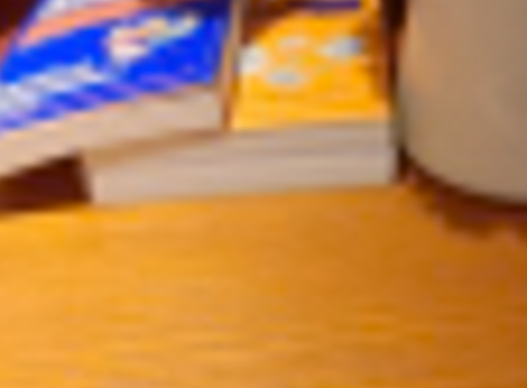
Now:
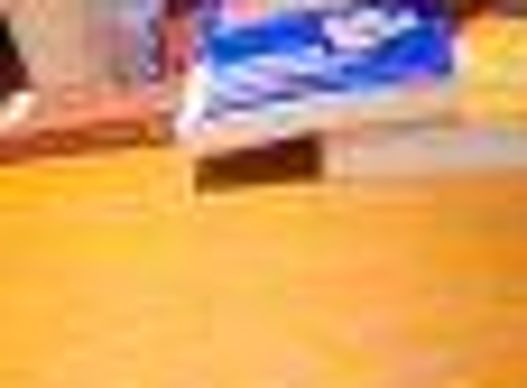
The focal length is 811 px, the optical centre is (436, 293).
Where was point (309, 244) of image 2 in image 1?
[62, 278]
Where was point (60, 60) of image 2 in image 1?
out of view
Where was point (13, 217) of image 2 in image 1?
out of view
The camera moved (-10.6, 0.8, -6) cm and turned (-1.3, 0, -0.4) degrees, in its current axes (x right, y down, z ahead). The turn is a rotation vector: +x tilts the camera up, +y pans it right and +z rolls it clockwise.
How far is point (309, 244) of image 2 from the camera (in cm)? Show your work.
Match in image 1: (62, 278)
Lens distortion: too large to triangulate
Depth ≈ 40.1 cm
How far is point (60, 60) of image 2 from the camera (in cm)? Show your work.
Match in image 1: out of view, so can't triangulate
Depth ≈ 45.5 cm
